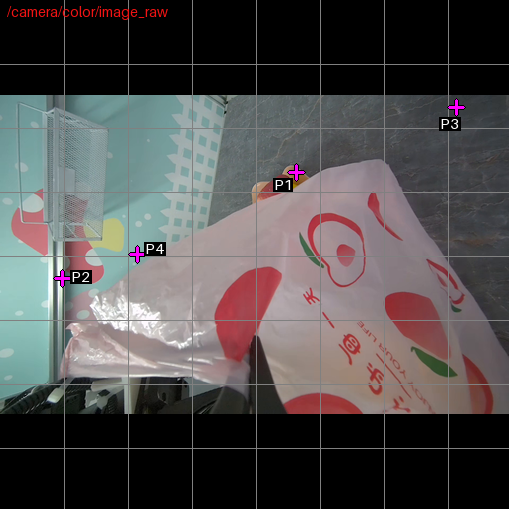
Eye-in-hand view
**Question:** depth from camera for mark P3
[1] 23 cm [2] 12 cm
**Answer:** 1

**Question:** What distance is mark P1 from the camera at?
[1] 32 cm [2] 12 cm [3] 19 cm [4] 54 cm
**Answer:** 1

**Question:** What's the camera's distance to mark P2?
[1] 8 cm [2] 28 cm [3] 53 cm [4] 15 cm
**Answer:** 3

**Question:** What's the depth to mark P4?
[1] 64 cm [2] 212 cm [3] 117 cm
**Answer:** 1

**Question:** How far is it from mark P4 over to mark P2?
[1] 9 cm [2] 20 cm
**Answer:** 2

